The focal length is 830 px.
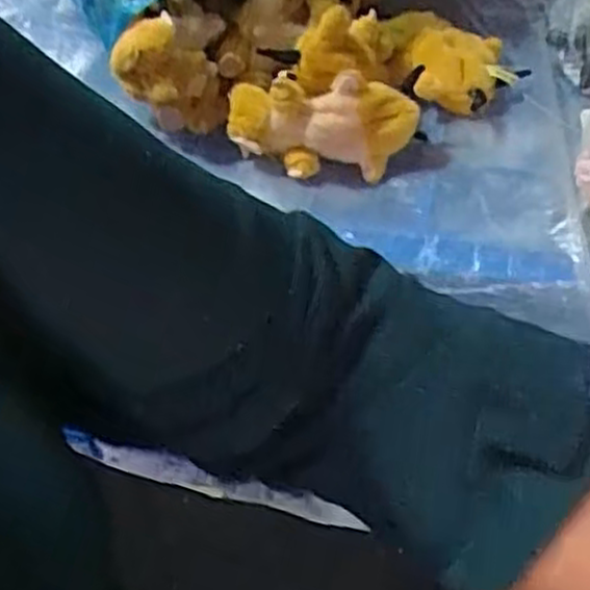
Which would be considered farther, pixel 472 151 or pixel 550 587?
pixel 472 151

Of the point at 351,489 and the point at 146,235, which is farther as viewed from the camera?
the point at 351,489

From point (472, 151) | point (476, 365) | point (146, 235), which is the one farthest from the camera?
point (472, 151)

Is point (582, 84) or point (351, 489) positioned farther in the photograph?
point (582, 84)

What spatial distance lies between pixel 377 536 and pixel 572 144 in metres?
0.460

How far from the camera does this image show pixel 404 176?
665 mm

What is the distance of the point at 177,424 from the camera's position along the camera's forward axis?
31.3 cm

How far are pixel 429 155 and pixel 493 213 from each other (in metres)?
0.086

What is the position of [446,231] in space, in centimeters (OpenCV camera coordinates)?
(11.5, -4.8, 62.1)

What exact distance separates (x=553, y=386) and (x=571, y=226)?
1.151 feet

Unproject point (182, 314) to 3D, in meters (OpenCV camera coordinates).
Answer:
(-0.040, 0.007, 0.296)

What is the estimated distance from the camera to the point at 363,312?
1.040 ft

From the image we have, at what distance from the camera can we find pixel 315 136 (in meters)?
0.654

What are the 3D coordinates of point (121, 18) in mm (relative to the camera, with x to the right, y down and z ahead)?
(-139, -222, 656)

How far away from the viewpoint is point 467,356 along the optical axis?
30.9 centimetres

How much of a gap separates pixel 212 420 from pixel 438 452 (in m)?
0.084

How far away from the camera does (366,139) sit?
25.32 inches

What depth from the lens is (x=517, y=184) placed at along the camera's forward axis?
654mm

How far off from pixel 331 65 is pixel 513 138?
0.172 meters

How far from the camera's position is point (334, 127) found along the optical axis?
0.640 meters

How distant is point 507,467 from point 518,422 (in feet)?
0.052

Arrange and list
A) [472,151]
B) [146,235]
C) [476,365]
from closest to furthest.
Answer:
[146,235] → [476,365] → [472,151]

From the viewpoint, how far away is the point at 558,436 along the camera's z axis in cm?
28.3
